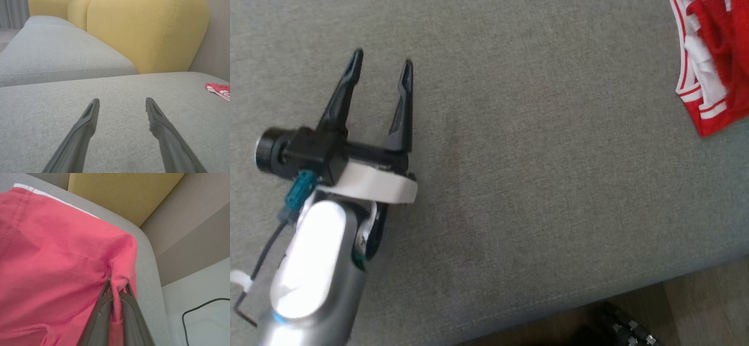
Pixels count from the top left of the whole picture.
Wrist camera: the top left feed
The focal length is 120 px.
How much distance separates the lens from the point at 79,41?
0.656m

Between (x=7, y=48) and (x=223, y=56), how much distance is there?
0.963 metres

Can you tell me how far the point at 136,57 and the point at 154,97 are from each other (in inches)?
16.51

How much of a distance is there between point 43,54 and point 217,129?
533mm

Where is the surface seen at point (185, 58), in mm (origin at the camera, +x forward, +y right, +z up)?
(579, 357, 143)

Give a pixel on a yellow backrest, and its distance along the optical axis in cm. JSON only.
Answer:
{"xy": [145, 31], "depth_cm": 54.6}

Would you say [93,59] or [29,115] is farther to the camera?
[93,59]

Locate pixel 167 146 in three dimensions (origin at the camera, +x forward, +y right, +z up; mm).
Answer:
(63, 29, -34)

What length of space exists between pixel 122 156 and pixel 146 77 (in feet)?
0.880

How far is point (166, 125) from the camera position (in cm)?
7.1

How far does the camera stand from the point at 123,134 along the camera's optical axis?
150mm

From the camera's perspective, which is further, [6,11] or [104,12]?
[6,11]

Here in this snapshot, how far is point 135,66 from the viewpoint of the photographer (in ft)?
2.085

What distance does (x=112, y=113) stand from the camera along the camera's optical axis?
184 millimetres

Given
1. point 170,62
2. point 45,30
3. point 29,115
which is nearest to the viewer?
point 29,115

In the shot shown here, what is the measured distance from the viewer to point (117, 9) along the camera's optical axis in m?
0.751

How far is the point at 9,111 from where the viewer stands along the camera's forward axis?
0.551 ft

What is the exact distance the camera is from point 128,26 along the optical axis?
661 mm
